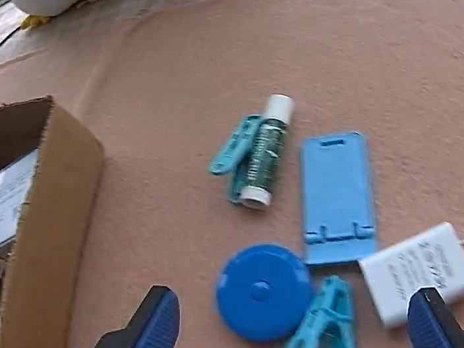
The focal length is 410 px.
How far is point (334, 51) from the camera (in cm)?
27.2
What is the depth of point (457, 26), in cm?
25.9
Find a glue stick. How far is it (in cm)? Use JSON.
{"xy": [262, 165], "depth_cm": 22.6}
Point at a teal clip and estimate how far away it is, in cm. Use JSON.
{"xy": [331, 319], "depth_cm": 18.0}
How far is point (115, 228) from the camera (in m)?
0.249
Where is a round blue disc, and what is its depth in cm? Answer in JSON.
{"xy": [262, 287], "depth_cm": 19.7}
